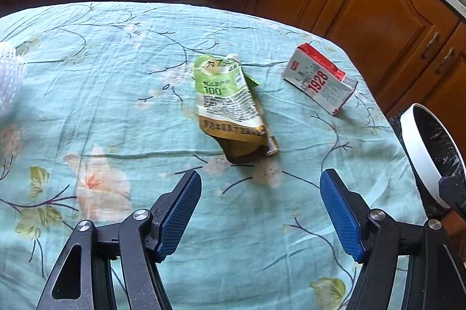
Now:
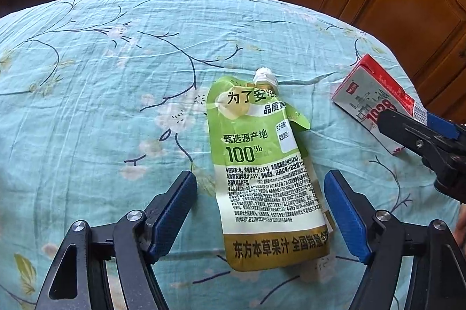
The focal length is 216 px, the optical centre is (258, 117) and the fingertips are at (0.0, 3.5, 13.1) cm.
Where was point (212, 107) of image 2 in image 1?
[197, 69]
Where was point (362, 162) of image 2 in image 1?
[303, 115]
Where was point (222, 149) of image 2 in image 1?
[202, 88]
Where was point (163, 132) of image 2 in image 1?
[164, 85]
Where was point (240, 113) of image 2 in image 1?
[214, 72]
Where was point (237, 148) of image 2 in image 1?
[211, 88]
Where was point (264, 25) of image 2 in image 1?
[236, 30]
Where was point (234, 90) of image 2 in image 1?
[211, 59]
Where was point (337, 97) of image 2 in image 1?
[285, 73]
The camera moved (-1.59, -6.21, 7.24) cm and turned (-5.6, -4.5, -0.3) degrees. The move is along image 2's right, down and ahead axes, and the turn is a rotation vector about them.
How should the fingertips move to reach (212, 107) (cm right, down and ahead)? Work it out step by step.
Same point in image 1: (197, 69)
Lens distortion: small
With the camera's turn undone = (197, 69) rotated by (5.6, 4.5, 0.3) degrees = (214, 47)
Disparity in y = 47 - 107 = -60 px
Pixels from centre = 47 - 117 = -70 px
Depth = (focal length × move down - pixels from centre × move ahead) / disparity = (216 × (-6.21) - (-70) × 7.24) / (-60) = (-1341.36 - (-506.8)) / (-60) = -834.56 / (-60) = 13.9 cm
Right of the camera = (x - centre x) × depth / focal length = (212 - 258) × 13.9 / 216 = -3.0 cm
Down from the camera = (y - centre y) × depth / focal length = (107 - 117) × 13.9 / 216 = -0.6 cm
Offset = (right, down, depth) - fingertips = (-3.0, -0.6, 13.9) - (0.0, 3.5, 13.1) = (-3.0, -4.1, 0.8) cm
Would closing now pinch that exact spot? no
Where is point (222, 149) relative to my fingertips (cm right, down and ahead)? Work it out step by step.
Same point in image 1: (202, 88)
Lens distortion: small
With the camera's turn undone = (202, 88) rotated by (5.6, 4.5, 0.3) degrees = (219, 67)
Disparity in y = 67 - 149 = -82 px
Pixels from centre = 67 - 117 = -50 px
Depth = (focal length × move down - pixels from centre × move ahead) / disparity = (216 × (-6.21) - (-50) × 7.24) / (-82) = (-1341.36 - (-362)) / (-82) = -979.36 / (-82) = 11.9 cm
Right of the camera = (x - centre x) × depth / focal length = (222 - 258) × 11.9 / 216 = -2.0 cm
Down from the camera = (y - centre y) × depth / focal length = (149 - 117) × 11.9 / 216 = 1.8 cm
Offset = (right, down, depth) - fingertips = (-2.0, 1.8, 11.9) - (0.0, 3.5, 13.1) = (-2.0, -1.7, -1.2) cm
Would closing now pinch that exact spot? no
